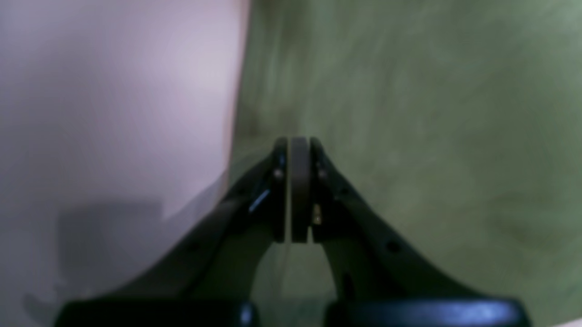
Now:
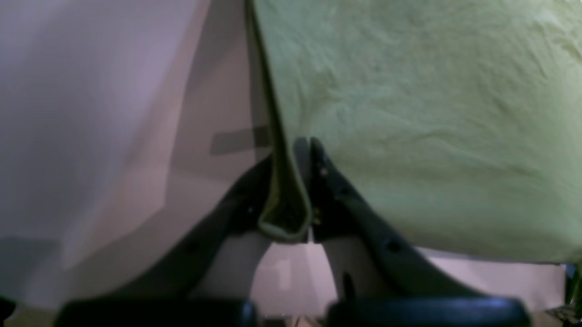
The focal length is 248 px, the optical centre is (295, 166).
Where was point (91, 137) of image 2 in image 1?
[116, 272]
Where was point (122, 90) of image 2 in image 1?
[141, 222]
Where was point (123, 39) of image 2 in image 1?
[139, 170]
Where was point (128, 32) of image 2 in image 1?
[143, 161]
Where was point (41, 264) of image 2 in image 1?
out of view
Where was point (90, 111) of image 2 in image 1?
[114, 247]
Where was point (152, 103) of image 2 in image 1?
[169, 232]
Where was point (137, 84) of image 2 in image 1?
[154, 214]
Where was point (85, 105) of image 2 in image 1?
[109, 241]
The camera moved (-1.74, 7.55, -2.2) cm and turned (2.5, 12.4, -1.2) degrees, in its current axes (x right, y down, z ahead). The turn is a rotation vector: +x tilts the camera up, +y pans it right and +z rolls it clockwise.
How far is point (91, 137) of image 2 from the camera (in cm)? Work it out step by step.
Match in image 1: (116, 272)
Lens distortion: small
With the camera's turn undone = (116, 272) rotated by (-2.5, -12.4, 1.2) degrees = (8, 305)
Parallax in y = 305 - 137 = 168 px
Pixels from centre = 305 - 166 = 139 px
Depth = (focal length · move down - pixels from centre · move ahead) / parallax = (248 · 7.55 - 139 · (-2.2)) / 168 = (1872.4 - (-305.8)) / 168 = 2178.2 / 168 = 13.0 cm
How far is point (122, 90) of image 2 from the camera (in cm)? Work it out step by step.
Match in image 1: (141, 222)
Lens distortion: small
With the camera's turn undone = (141, 222) rotated by (-2.5, -12.4, 1.2) degrees = (49, 241)
Parallax in y = 241 - 90 = 151 px
Pixels from centre = 241 - 166 = 75 px
Depth = (focal length · move down - pixels from centre · move ahead) / parallax = (248 · 7.55 - 75 · (-2.2)) / 151 = (1872.4 - (-165)) / 151 = 2037.4 / 151 = 13.5 cm
